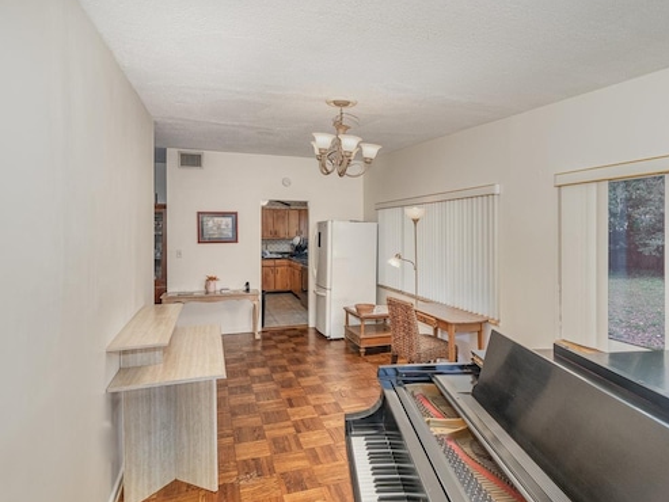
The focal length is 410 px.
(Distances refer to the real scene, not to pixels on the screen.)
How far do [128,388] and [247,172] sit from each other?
4.04 metres

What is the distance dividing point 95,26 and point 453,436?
236 cm

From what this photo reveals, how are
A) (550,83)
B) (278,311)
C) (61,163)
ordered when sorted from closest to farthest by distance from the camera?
(61,163) → (550,83) → (278,311)

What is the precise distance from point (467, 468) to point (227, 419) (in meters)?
2.35

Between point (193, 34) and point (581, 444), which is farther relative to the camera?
point (193, 34)

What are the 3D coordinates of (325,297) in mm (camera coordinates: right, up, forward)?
(-121, -640, 5567)

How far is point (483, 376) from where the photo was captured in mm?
1588

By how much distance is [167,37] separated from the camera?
2.06 m

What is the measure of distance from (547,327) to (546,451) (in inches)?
90.1

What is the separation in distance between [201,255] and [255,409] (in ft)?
9.29

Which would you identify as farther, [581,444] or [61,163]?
[61,163]

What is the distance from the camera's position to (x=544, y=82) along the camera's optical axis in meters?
2.59

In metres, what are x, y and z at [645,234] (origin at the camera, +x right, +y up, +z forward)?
(1.98, 0.11, 2.53)

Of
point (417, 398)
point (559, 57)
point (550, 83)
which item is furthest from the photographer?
point (550, 83)

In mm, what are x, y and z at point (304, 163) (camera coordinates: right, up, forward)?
(-423, 1268, 5924)

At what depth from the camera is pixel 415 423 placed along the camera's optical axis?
137cm

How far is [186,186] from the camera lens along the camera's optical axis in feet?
18.0

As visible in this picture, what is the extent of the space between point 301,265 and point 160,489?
6247 mm

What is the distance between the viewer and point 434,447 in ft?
3.96

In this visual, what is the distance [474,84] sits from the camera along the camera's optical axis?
269cm

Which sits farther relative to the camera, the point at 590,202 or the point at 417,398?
the point at 590,202

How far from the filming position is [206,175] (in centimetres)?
556

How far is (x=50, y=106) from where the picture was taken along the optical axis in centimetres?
138
